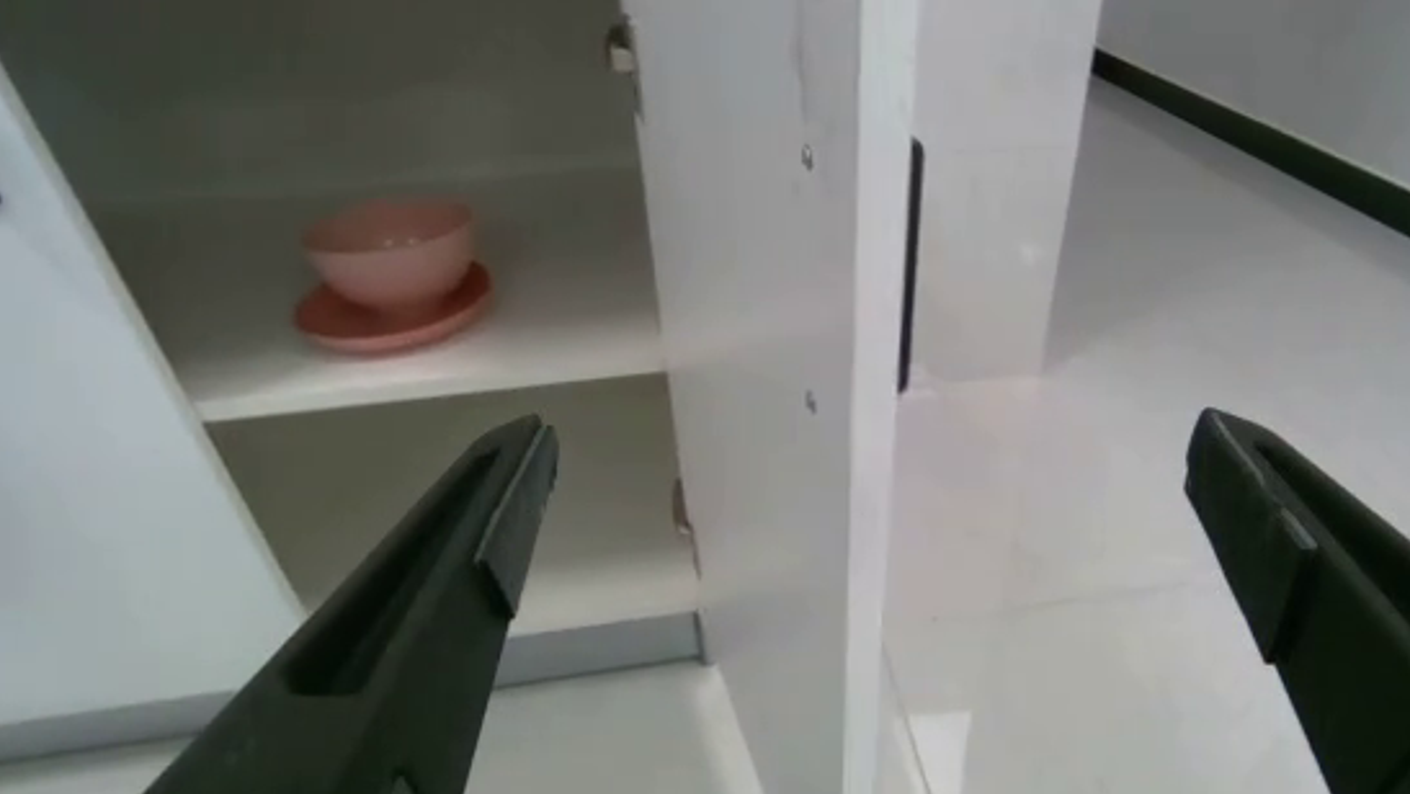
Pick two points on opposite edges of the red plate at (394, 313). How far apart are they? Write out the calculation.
True span: about 16.1 cm
Opposite edges: (298, 327), (489, 300)
Span in pixels = sqrt((489 - 298)^2 + (327 - 300)^2) = 193 px
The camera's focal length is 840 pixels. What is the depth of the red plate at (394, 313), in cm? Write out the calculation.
Distance from the camera = focal length * true span / span in pixels = 840 * 16.1 / 193 = 70.1 cm
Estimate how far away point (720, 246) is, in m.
0.425
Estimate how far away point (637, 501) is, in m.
0.925
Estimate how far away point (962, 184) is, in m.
1.189
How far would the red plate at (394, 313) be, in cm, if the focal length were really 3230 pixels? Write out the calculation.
Distance from the camera = focal length * true span / span in pixels = 3230 * 16.1 / 193 = 269.4 cm
